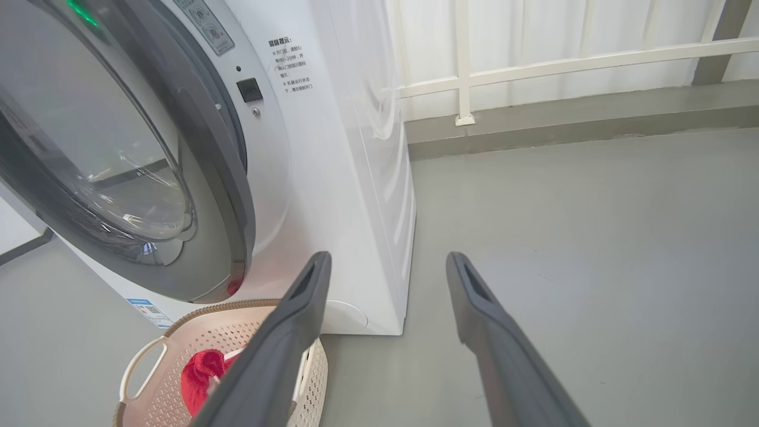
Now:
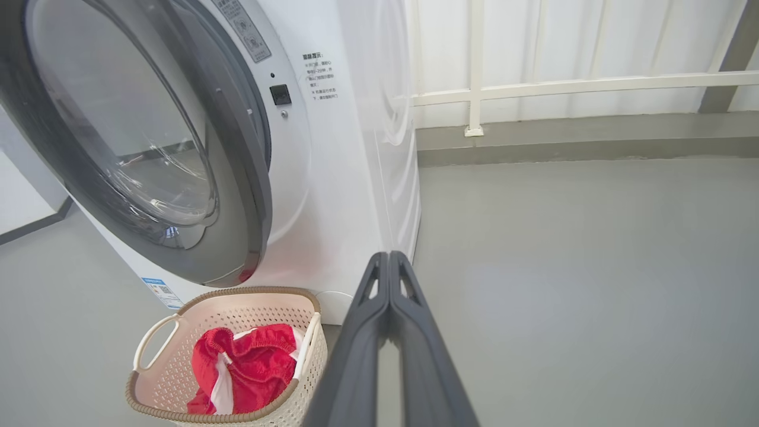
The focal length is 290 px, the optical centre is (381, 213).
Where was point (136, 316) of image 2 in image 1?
[126, 338]
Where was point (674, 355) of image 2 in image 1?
[693, 340]
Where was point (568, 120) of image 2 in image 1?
[561, 101]
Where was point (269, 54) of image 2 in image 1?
[232, 45]
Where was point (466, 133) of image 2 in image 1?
[457, 122]
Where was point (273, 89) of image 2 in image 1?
[240, 84]
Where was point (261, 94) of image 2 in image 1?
[228, 91]
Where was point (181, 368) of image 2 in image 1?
[174, 393]
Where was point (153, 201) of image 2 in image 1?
[126, 217]
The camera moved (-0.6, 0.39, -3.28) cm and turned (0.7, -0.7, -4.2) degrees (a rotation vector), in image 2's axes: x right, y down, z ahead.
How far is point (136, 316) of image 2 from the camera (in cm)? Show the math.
In image 1: (126, 338)
Lens distortion: too large to triangulate
Depth by eye ≈ 68.1 cm
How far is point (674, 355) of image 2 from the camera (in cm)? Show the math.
In image 1: (693, 340)
Lens distortion: too large to triangulate
Depth by eye ≈ 42.9 cm
